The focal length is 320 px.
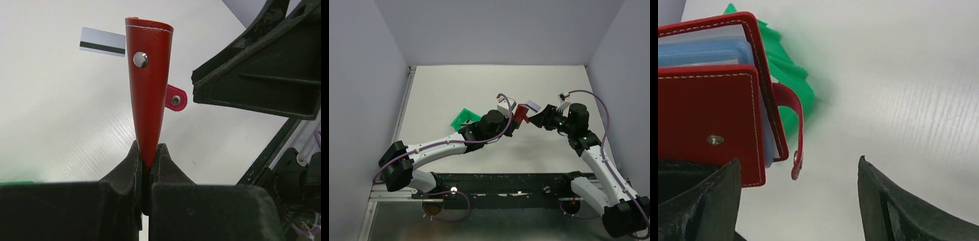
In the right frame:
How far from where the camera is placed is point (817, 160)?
1.308 feet

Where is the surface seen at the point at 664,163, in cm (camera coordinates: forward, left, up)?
(18.0, 8.7, -2.4)

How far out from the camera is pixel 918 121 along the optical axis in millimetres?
321

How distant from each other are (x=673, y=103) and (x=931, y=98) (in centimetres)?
24.5

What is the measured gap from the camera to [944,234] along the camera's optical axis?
66 millimetres

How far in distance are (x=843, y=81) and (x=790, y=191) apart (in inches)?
6.15

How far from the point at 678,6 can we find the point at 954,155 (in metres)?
0.74

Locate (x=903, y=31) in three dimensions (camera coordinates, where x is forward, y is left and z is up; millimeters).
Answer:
(349, -91, 96)

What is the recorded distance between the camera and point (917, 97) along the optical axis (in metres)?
0.33

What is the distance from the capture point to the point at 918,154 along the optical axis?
315 mm

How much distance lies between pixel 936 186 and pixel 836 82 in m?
0.17

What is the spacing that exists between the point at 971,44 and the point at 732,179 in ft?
0.86

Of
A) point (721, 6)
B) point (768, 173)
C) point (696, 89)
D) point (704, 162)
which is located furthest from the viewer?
point (721, 6)

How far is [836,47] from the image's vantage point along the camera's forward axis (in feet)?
1.33

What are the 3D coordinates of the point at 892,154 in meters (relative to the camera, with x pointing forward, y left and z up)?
(0.334, -0.076, -0.035)

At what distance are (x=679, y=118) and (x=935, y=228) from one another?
4.97 inches

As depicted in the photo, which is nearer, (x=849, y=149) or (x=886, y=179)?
(x=886, y=179)

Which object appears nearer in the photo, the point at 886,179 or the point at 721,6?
the point at 886,179

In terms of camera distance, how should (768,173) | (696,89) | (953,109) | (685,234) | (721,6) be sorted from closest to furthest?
(685,234) → (696,89) → (953,109) → (768,173) → (721,6)

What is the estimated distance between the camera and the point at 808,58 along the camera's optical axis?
43.7cm

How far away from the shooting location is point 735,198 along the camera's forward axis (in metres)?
0.13

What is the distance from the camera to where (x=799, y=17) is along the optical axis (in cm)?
46.4

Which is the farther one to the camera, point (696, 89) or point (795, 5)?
point (795, 5)
